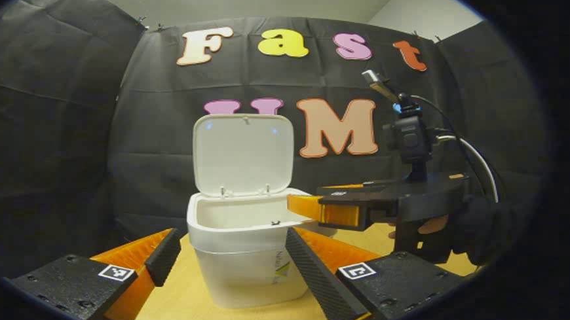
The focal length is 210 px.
What's farther from the viewpoint: the garbage bin at (244, 250) or the lid at (244, 154)?
(a) the garbage bin (b) the lid

b

depth from camera for the spot at pixel (78, 115)
(a) 22 cm (b) 31 cm (c) 65 cm (d) 45 cm

d

What depth would a depth sensor at the camera report for the spot at pixel (255, 38)?
(a) 59 cm (b) 84 cm (c) 174 cm (d) 121 cm

b

How far off is the spot at pixel (266, 90) from whoever took this picture?
(a) 612 cm (b) 81 cm (c) 312 cm (d) 160 cm

b

distance camera the spot at pixel (179, 193)
(a) 121 cm (b) 76 cm

b

I need to know which of the spot at pixel (333, 115) and the spot at pixel (271, 175) is farther from the camera.
(a) the spot at pixel (271, 175) (b) the spot at pixel (333, 115)

b

How far apart, point to point, are the lid at (244, 154) and the garbage bin at (244, 250)?
(a) 22 cm (b) 35 cm

a

Estimate depth: the spot at pixel (77, 176).
(a) 47 cm (b) 9 cm (c) 15 cm (d) 27 cm

a

